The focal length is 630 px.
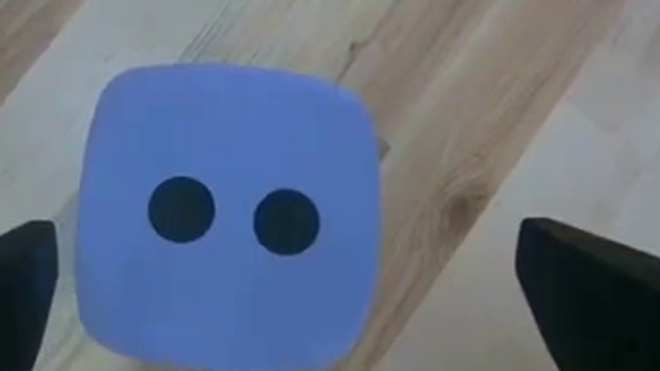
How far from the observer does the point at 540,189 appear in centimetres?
26.5

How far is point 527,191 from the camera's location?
0.866 feet

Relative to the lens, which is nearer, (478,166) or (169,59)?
(169,59)

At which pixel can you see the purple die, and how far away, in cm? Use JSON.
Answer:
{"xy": [220, 216], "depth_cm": 16.0}

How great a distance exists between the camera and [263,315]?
0.164 m

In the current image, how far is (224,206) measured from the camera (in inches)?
6.32

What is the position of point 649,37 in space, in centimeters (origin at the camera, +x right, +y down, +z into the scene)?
(13.1, -6.2, 27.6)

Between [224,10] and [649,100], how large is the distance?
0.582 feet

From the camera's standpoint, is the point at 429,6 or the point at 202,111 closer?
the point at 202,111

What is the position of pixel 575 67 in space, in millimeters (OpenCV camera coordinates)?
(99, -49, 269)

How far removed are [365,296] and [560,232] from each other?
0.241 ft

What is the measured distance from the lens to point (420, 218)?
25.6 cm

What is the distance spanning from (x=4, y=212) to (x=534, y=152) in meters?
0.209

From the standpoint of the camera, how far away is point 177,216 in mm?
158

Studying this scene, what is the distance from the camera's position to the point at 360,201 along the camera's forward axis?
170 mm

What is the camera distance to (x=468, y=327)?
258 millimetres

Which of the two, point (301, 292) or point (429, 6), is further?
point (429, 6)

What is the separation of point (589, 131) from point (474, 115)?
4.8 centimetres
